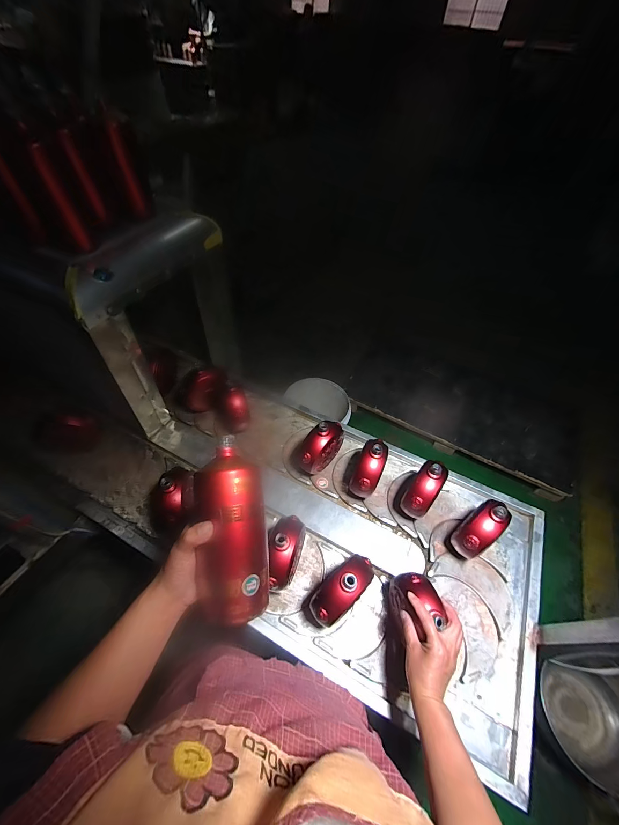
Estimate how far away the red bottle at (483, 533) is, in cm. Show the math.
Edge pixels: (455, 554), (505, 505)
Physical span: about 15.4 cm
Span in the image = sqrt((505 - 455)^2 + (554 - 505)^2) = 70 px
Focal length: about 320 px
Depth = focal length * physical span / span in the image = 320 * 15.4 / 70 = 70.4 cm
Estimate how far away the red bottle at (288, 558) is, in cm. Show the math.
Edge pixels: (285, 516), (285, 588)
Physical span: about 14.6 cm
Span in the image = 588 - 516 = 72 px
Depth = focal length * physical span / span in the image = 320 * 14.6 / 72 = 64.9 cm
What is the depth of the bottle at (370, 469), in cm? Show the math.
Edge pixels: (378, 439), (356, 498)
Physical span: about 15.4 cm
Span in the image = sqrt((378 - 356)^2 + (498 - 439)^2) = 63 px
Depth = focal length * physical span / span in the image = 320 * 15.4 / 63 = 78.2 cm
